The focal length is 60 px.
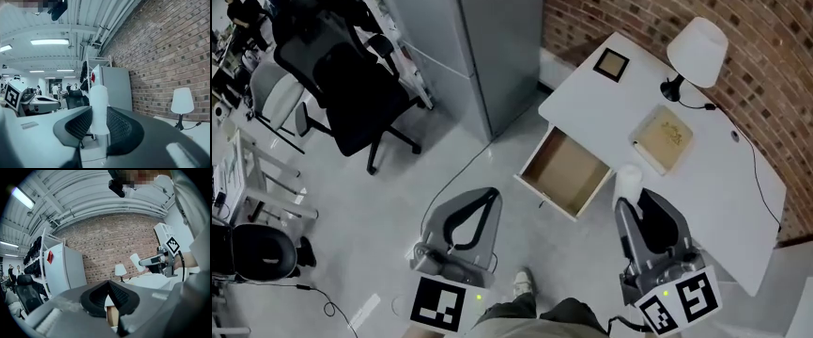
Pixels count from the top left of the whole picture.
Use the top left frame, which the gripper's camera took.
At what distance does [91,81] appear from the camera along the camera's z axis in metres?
1.183

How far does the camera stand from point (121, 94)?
3.099 ft

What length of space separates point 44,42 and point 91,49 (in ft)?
4.899

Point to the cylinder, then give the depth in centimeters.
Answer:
[99,107], 10.8 centimeters

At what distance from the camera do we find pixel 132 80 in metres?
1.069

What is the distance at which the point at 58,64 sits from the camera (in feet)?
10.037

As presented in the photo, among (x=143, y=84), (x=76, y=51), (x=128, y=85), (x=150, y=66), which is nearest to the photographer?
(x=150, y=66)

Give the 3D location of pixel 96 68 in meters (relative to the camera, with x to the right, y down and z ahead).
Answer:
(-0.119, -0.228, 0.882)

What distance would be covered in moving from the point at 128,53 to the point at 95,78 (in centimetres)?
76.4

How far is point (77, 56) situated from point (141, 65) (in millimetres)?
3060

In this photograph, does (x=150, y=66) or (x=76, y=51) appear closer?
(x=150, y=66)

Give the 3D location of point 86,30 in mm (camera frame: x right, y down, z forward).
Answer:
(-452, -1382, 1261)

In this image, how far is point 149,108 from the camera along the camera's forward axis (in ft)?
2.620

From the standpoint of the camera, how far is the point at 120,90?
941 mm

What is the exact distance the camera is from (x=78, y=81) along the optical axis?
419.4 cm

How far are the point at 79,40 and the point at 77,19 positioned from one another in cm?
88.0

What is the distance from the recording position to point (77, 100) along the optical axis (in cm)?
149.9

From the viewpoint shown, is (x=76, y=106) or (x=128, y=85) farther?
(x=76, y=106)
